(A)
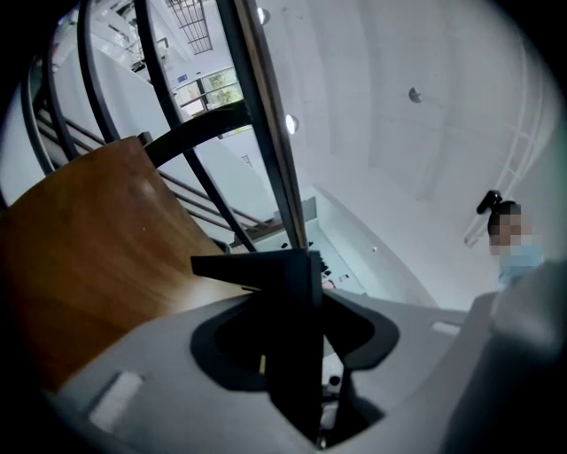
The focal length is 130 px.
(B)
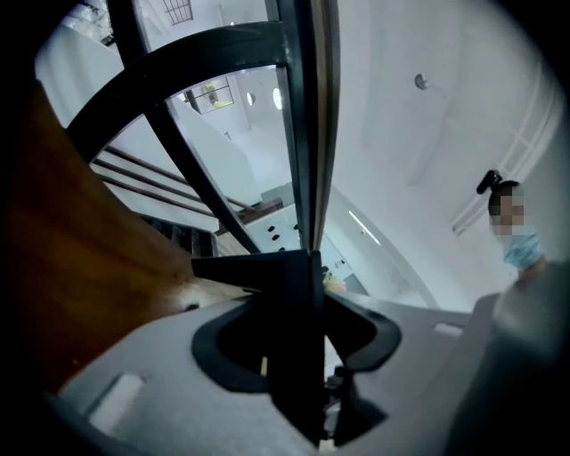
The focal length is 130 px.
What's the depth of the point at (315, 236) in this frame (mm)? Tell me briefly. Somewhere near 523 mm.
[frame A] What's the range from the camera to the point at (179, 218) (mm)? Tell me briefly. About 333 mm from the camera.
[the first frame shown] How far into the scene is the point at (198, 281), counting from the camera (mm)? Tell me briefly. Somewhere near 312 mm.
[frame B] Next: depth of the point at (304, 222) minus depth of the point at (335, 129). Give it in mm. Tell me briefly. 229 mm, approximately.
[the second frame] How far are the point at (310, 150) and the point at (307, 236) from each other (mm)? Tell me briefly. I'd say 337 mm.
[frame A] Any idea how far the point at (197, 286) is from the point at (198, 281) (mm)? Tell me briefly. approx 16 mm
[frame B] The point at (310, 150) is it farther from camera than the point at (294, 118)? yes
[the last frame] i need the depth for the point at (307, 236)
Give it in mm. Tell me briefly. Looks like 522 mm.
